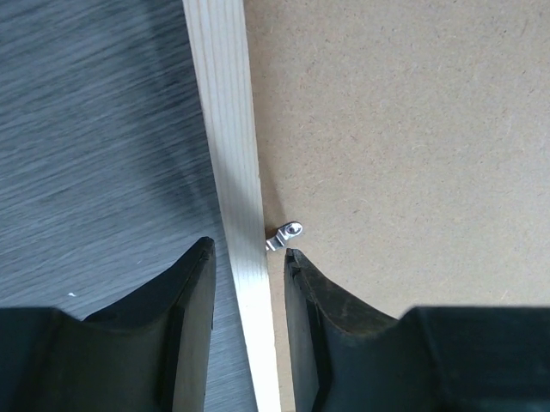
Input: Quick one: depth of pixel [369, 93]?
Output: 12.8cm.
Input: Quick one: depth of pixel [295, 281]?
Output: 10.5cm.
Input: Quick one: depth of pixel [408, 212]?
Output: 16.9cm.
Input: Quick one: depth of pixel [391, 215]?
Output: 16.8cm.
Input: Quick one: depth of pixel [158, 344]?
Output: 5.3cm.
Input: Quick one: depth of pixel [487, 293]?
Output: 22.3cm.
